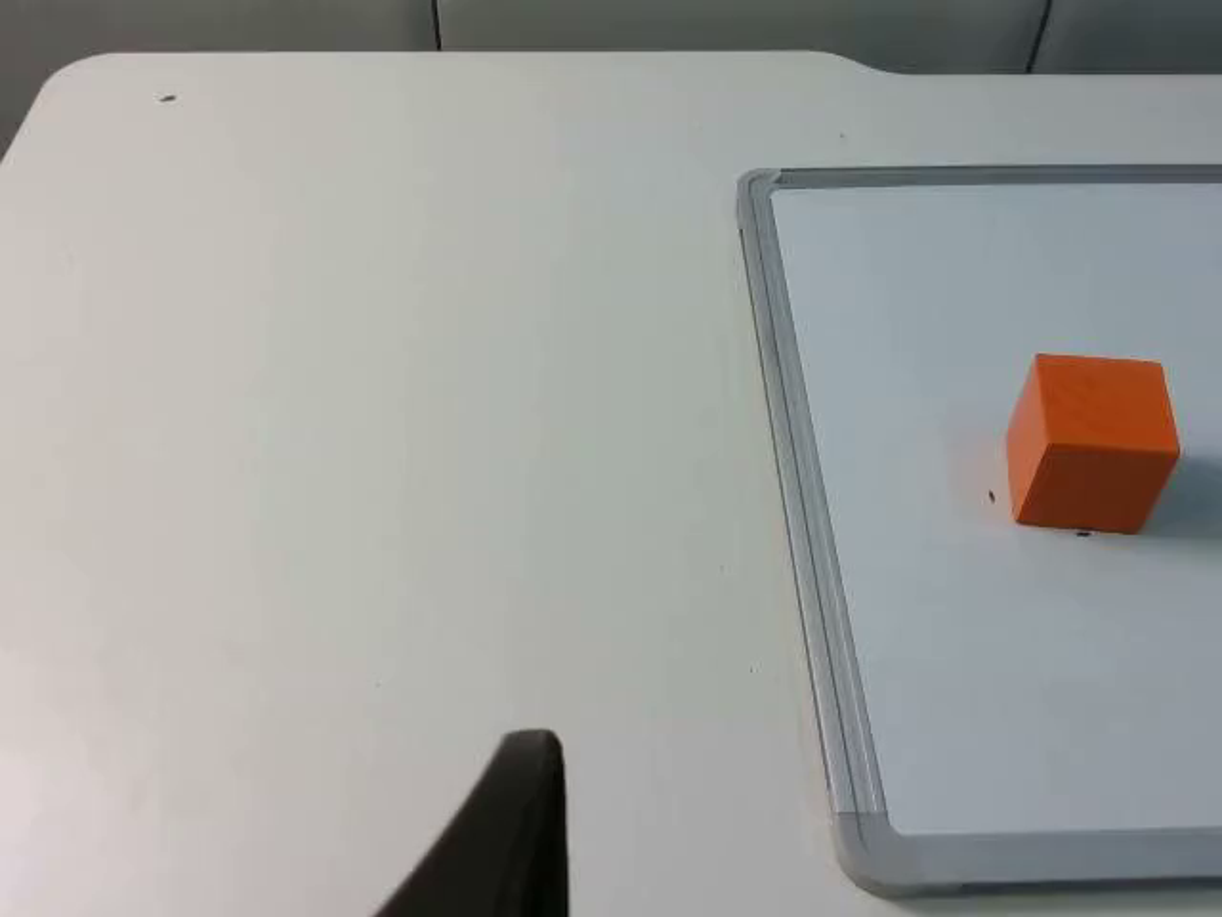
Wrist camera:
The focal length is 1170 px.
required jaw opening for the orange wooden cube: 66 mm
measured depth of the orange wooden cube: 435 mm
